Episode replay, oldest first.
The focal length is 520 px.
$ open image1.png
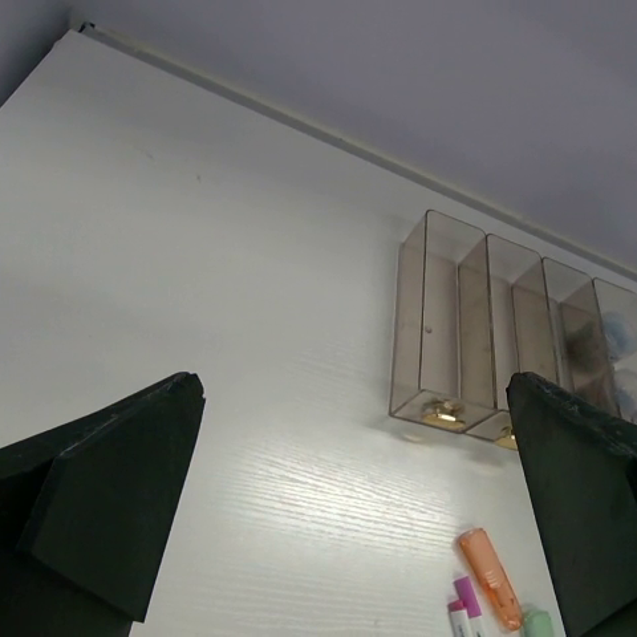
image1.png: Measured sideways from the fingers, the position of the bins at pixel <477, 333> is 116 millimetres to the right.
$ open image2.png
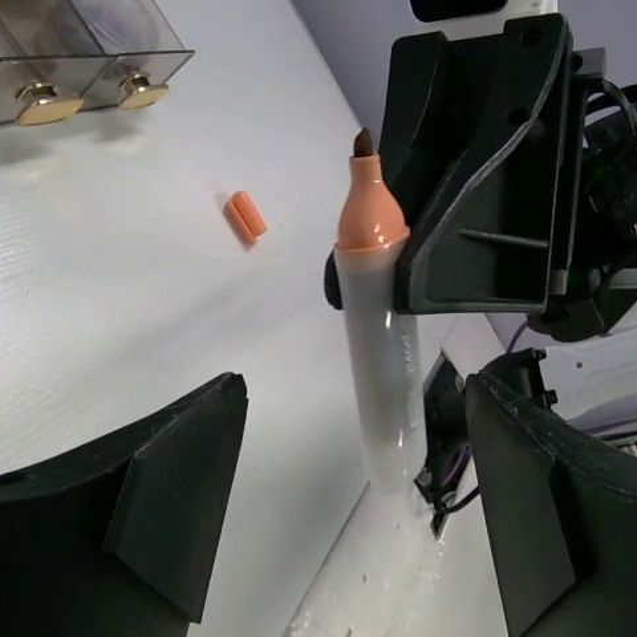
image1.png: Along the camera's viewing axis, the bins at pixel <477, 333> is 550 millimetres out.
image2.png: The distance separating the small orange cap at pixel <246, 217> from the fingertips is 329 millimetres.
